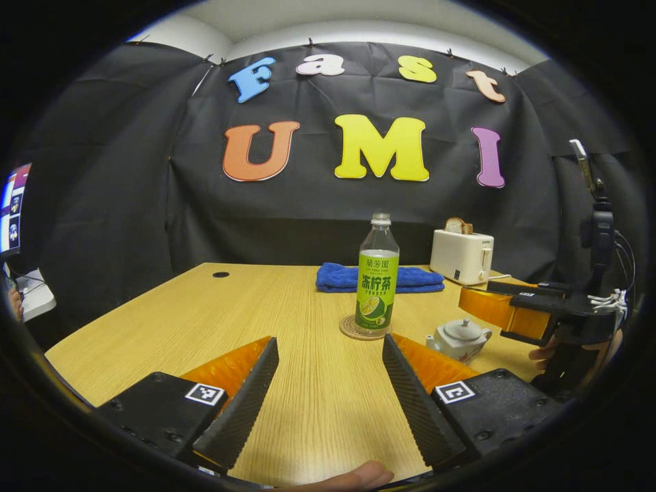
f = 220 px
I'd like the distance from the camera to the wooden table at 199,321. Use centimetres.
Answer:
30.7 cm
I'd like the distance from the camera to the point at 367,413. Use centimetres.
Answer:
14.9 cm
I'd like the distance from the camera to the point at 162,218. Use centimetres.
Answer:
65.6 cm
I'd like the distance from the camera to the point at 158,143. Use centimetres.
Answer:
57.9 cm
